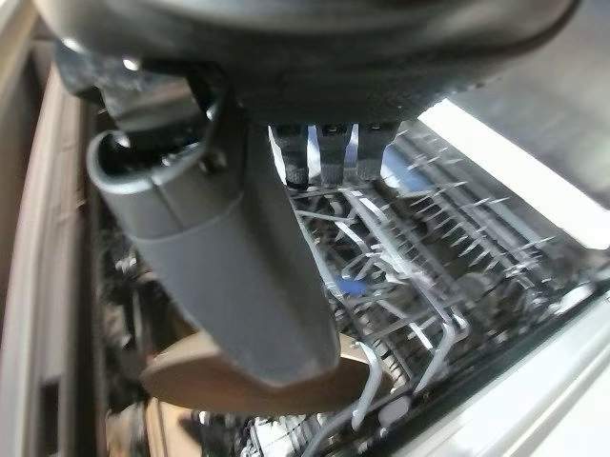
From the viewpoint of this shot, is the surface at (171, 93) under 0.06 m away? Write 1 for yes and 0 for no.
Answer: 1
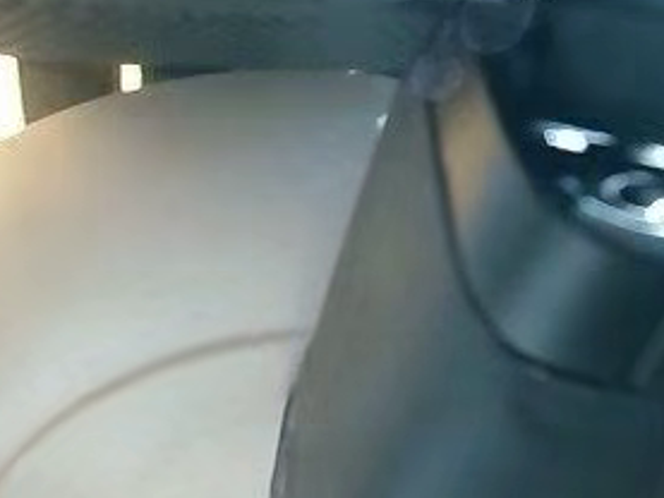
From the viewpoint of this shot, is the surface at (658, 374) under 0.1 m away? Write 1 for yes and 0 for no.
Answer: 1
